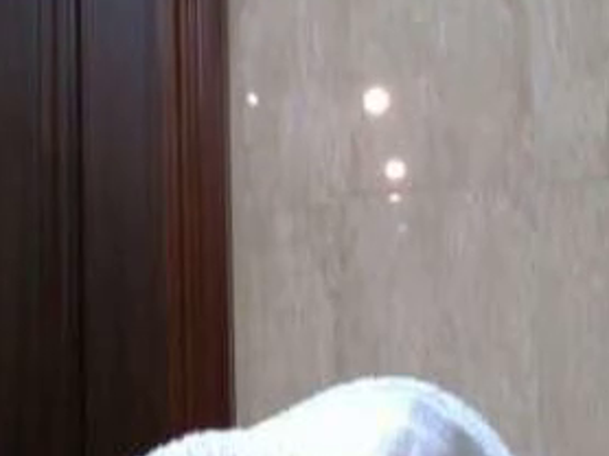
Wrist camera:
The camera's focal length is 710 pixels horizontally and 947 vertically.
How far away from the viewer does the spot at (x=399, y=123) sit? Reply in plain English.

Looking through the camera, the spot at (x=399, y=123) is about 0.590 m away.

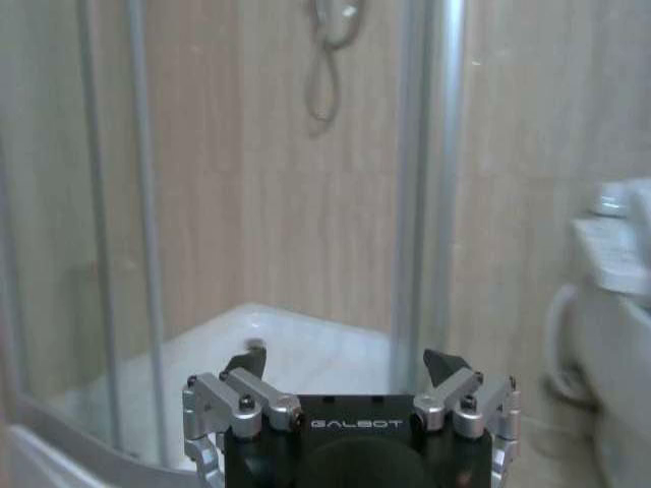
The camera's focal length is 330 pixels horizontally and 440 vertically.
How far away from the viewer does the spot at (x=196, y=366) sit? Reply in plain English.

Looking through the camera, the spot at (x=196, y=366) is about 1.066 m away.

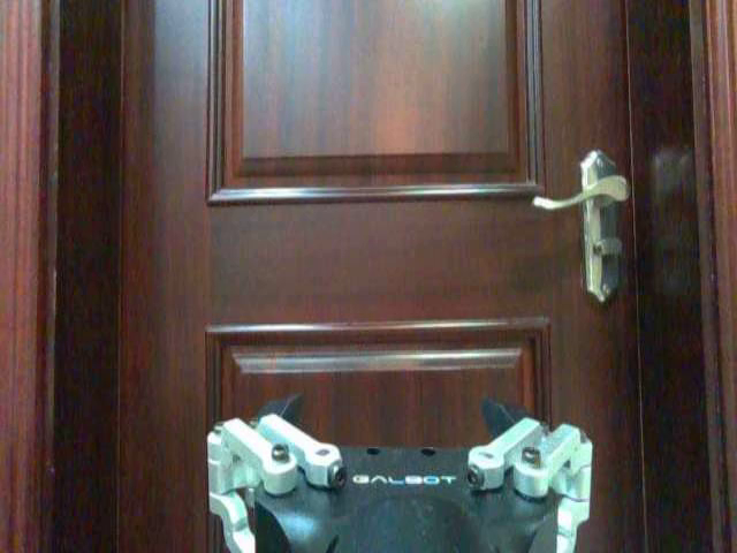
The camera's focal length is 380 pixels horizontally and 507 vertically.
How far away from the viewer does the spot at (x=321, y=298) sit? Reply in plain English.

Looking through the camera, the spot at (x=321, y=298) is about 0.490 m away.

